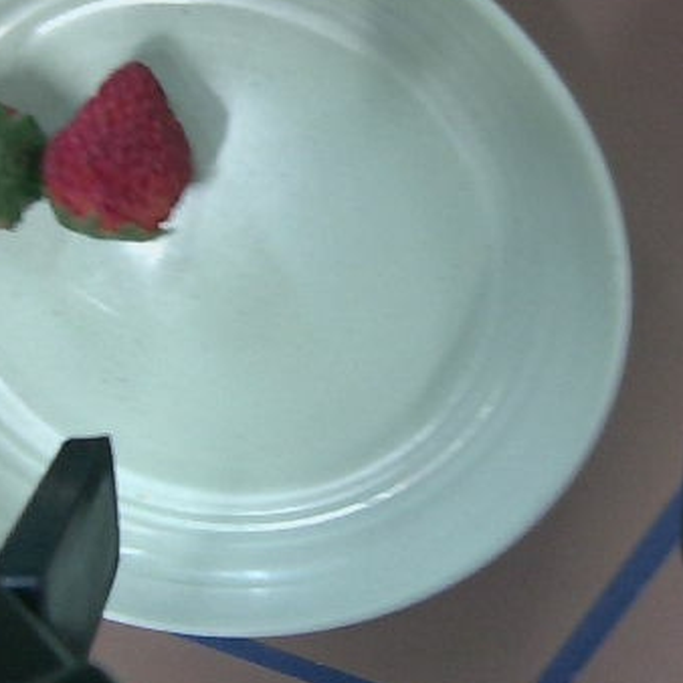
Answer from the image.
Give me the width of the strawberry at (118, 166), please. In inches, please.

That'd be about 1.3 in.

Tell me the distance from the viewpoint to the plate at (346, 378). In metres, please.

Roughly 0.239 m from the viewpoint.

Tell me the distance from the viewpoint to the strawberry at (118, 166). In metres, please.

Its depth is about 0.194 m.

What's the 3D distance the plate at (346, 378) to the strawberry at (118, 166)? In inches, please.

Around 3.3 in, point to point.

